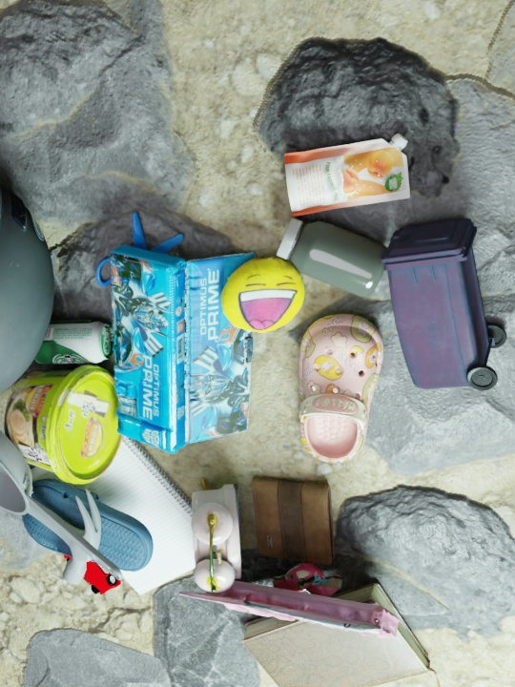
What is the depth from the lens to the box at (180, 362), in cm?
101.6
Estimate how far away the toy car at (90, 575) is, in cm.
126.0
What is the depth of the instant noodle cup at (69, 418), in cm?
108.4
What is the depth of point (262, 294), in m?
0.95
